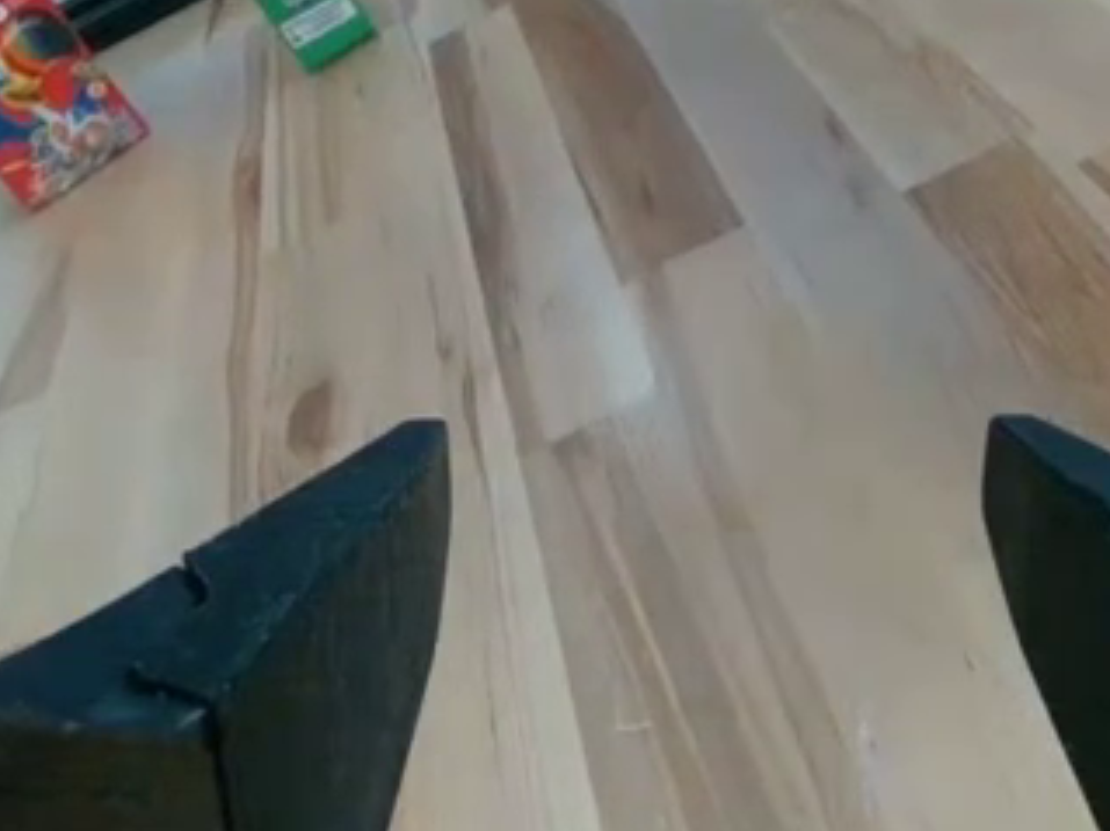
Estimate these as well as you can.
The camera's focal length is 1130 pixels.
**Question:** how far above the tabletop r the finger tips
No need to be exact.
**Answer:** Approximately 14 cm.

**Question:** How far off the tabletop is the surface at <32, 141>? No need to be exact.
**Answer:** Approximately 3 cm.

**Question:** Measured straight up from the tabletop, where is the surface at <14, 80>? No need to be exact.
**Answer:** Approximately 6 cm.

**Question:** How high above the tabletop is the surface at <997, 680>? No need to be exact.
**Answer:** Approximately 0 cm.

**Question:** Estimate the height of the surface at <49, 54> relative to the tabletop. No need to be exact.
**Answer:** Approximately 6 cm.

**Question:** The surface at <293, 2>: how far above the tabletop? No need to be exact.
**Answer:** Approximately 4 cm.

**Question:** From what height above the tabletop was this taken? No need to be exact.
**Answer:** Approximately 22 cm.

